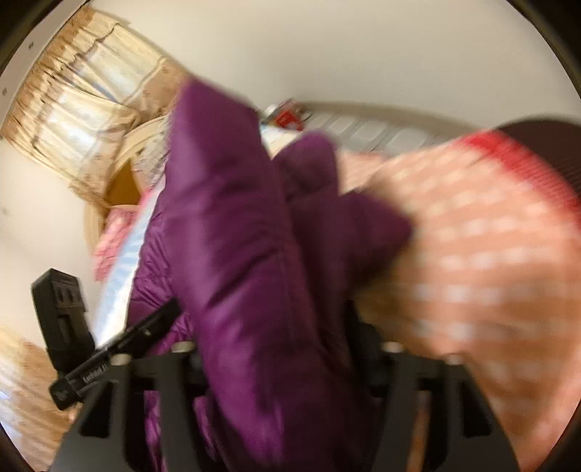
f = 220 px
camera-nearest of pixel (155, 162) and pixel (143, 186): Pixel (155, 162)
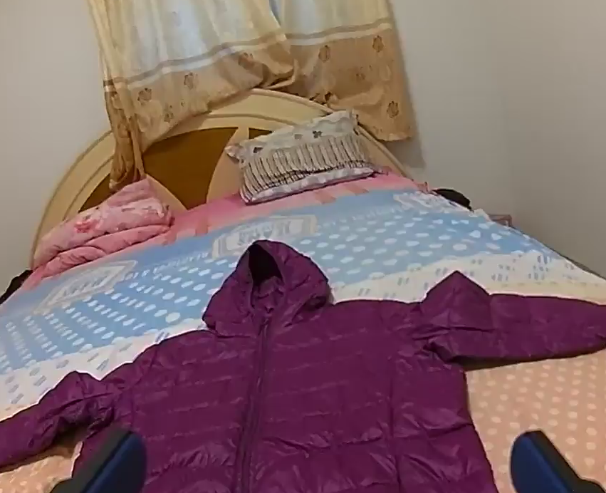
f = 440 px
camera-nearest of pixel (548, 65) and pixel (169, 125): Pixel (548, 65)
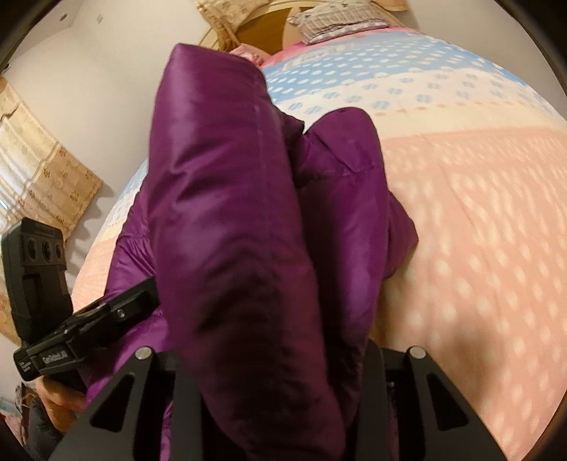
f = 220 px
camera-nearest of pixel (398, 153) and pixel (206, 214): Pixel (206, 214)
